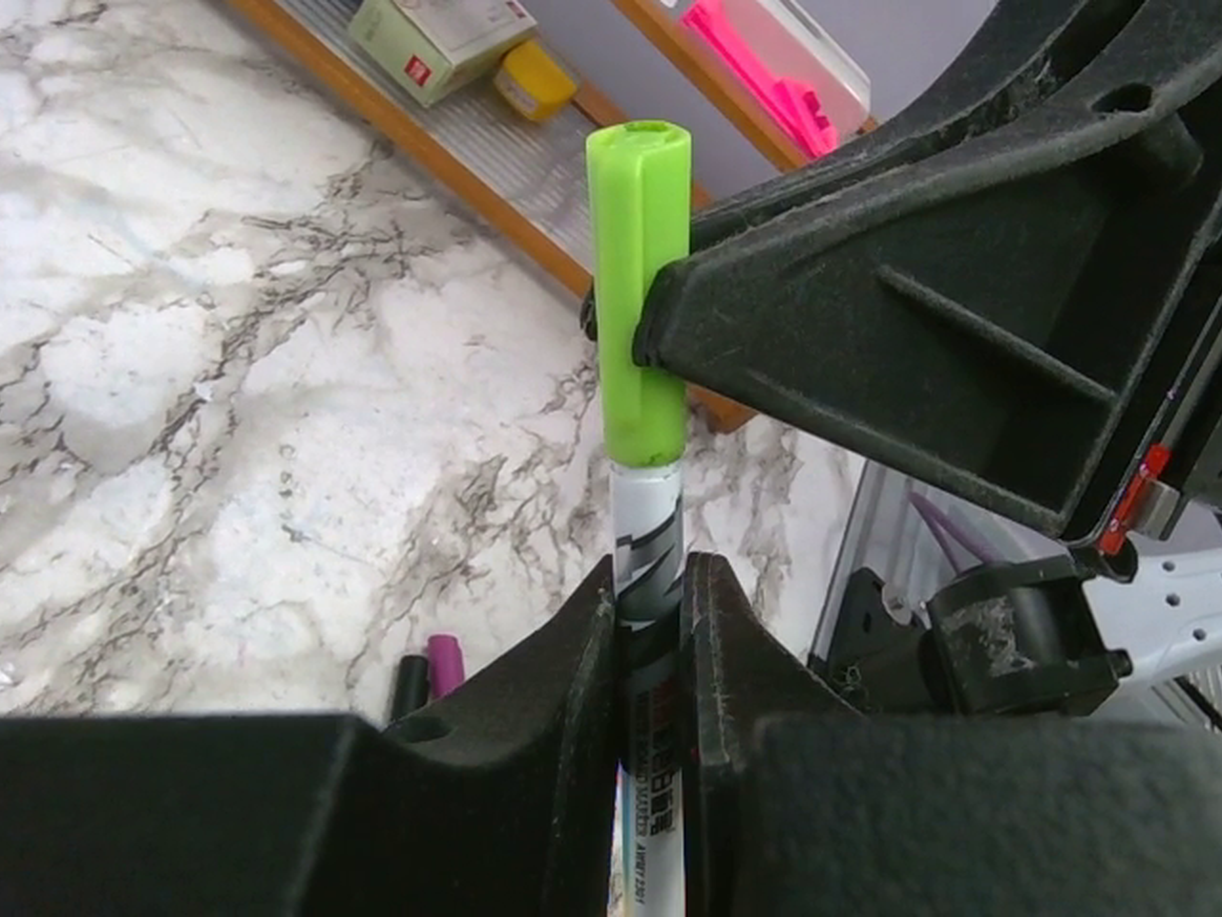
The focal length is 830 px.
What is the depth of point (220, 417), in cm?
31.5
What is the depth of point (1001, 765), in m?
0.033
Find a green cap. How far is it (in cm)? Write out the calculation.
Location: (638, 153)
Edges: (638, 123), (638, 467)
Size in pixels = 467 - 123 = 344 px
Real size ≈ 4.2 cm
Depth = focal length * real size / size in pixels = 830 * 4.2 / 344 = 10.1 cm
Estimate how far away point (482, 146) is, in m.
0.478
